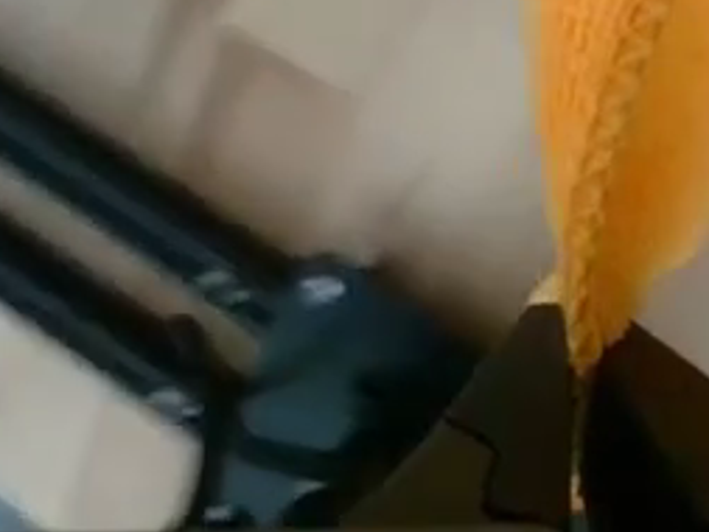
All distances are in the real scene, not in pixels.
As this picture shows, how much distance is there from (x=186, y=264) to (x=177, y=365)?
0.126ft

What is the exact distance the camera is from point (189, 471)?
360mm

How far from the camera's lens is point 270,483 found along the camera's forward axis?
28.7 cm

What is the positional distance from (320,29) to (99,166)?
9.3 cm

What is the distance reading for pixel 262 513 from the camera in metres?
0.287

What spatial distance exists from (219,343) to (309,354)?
0.043 m

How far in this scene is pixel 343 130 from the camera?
0.884ft

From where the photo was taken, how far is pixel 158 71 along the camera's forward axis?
0.957 feet

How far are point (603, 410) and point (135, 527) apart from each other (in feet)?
1.119

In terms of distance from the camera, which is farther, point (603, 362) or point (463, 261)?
point (463, 261)

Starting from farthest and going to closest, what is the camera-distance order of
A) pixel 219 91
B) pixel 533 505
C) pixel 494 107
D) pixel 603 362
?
pixel 219 91 > pixel 494 107 > pixel 603 362 > pixel 533 505

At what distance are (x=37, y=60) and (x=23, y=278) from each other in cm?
7.5

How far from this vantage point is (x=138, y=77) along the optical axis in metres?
0.296

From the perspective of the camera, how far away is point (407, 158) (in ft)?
0.864

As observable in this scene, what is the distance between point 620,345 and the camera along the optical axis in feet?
0.295

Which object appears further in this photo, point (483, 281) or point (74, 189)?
point (74, 189)

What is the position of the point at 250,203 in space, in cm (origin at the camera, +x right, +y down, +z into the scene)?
(-3.2, -2.1, 29.6)

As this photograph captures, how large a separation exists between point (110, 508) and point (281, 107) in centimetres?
20.1

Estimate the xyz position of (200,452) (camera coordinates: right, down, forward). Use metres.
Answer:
(-0.048, 0.059, 0.307)

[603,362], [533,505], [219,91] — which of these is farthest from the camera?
[219,91]

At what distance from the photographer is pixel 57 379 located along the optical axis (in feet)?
1.224

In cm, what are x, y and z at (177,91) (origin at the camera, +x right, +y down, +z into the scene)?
(-5.4, -5.5, 29.1)
